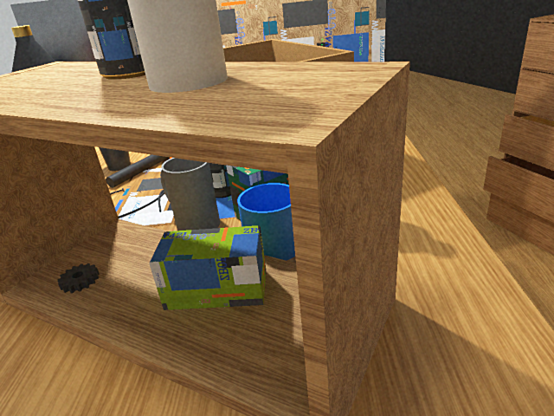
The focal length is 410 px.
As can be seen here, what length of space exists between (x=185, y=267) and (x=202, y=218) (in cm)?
19.4

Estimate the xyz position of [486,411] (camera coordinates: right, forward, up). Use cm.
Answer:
(18.3, 36.0, -17.8)

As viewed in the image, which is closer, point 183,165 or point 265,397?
point 265,397

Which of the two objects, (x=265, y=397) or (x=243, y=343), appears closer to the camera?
(x=265, y=397)

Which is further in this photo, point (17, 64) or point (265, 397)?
point (17, 64)

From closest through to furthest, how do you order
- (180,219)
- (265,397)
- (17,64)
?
(265,397) < (180,219) < (17,64)

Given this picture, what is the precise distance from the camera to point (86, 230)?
0.64 metres

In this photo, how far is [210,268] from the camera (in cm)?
45.2

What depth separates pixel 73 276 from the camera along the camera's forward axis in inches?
21.62

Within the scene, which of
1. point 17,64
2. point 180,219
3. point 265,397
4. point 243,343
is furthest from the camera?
point 17,64

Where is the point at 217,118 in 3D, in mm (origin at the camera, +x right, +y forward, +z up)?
(-38, 266, 58)

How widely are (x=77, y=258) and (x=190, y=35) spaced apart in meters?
0.41

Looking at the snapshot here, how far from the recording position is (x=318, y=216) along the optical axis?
226 mm

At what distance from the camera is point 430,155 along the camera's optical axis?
2581mm

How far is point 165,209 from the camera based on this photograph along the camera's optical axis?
2.437 ft

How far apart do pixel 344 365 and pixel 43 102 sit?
13.26 inches

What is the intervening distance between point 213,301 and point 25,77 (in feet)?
1.12

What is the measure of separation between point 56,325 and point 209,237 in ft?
0.71

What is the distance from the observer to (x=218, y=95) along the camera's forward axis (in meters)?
0.32

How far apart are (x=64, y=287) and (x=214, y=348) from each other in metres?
0.24

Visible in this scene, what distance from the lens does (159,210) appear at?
0.73 m

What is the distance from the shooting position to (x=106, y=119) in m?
0.29

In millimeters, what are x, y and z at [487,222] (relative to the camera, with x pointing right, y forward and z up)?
(968, 1886, -66)
